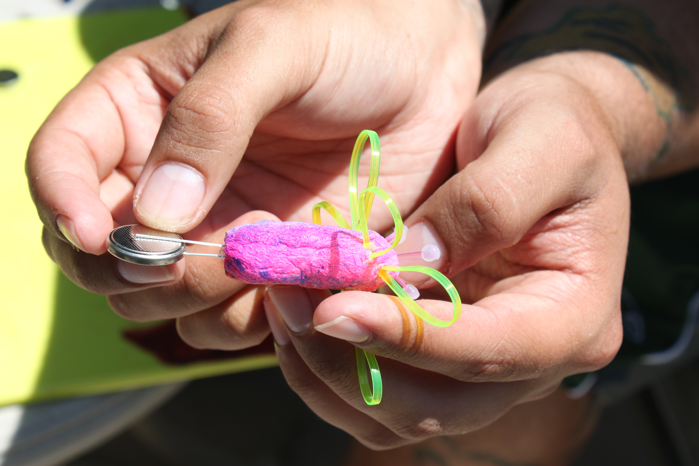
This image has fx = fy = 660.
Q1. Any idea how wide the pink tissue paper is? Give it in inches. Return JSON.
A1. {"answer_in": 0.6}

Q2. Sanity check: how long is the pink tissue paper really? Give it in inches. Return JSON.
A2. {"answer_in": 1.7}

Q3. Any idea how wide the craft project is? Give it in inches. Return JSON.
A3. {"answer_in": 2.7}

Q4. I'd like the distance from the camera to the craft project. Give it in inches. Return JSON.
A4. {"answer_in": 6.6}

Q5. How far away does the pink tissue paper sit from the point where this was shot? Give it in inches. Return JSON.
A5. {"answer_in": 6.6}

